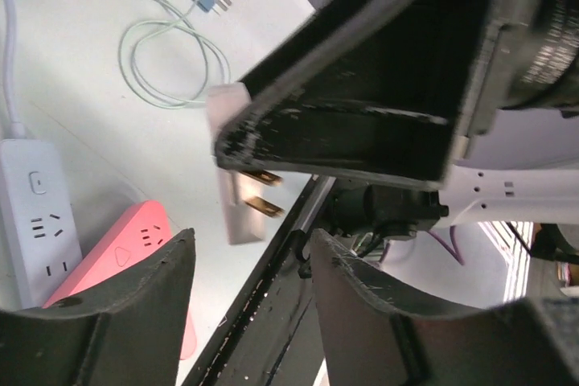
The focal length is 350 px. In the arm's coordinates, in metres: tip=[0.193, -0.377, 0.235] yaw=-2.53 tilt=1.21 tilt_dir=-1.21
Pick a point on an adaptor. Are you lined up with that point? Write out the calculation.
Adaptor: pixel (240, 210)
Going straight down, the gripper lands at: (252, 237)
Offset right in the image ≈ -0.010 m
Offset up in the image ≈ 0.010 m
Image right, in the arm's axes = (cos(yaw), sin(yaw)) = (cos(-2.53), sin(-2.53)) = (-0.819, -0.574)
Image up, in the arm's axes = (-sin(yaw), cos(yaw)) = (0.574, -0.819)
Move = offset right * image right + offset up * image up = -0.010 * (-0.819, -0.574) + 0.010 * (0.574, -0.819) = (0.014, -0.002) m
Goal = tip + move = (0.193, -0.377) + (0.014, -0.002) = (0.207, -0.379) m
Distance to move = sqrt(0.014^2 + (-0.002)^2) = 0.014 m
Lined up (within 0.02 m)? 0.014 < 0.02, so yes
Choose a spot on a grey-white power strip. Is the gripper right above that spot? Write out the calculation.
Grey-white power strip: pixel (41, 221)
Going straight down, the gripper lands at: (252, 237)
Offset right in the image ≈ -0.078 m
Offset up in the image ≈ 0.032 m
Image right, in the arm's axes = (cos(yaw), sin(yaw)) = (cos(-2.53), sin(-2.53)) = (-0.819, -0.574)
Image up, in the arm's axes = (-sin(yaw), cos(yaw)) = (0.574, -0.819)
Move = offset right * image right + offset up * image up = -0.078 * (-0.819, -0.574) + 0.032 * (0.574, -0.819) = (0.082, 0.019) m
Goal = tip + move = (0.193, -0.377) + (0.082, 0.019) = (0.275, -0.358) m
Distance to move = sqrt(0.082^2 + 0.019^2) = 0.084 m
Lined up (within 0.02 m)? 0.084 >= 0.02, so no
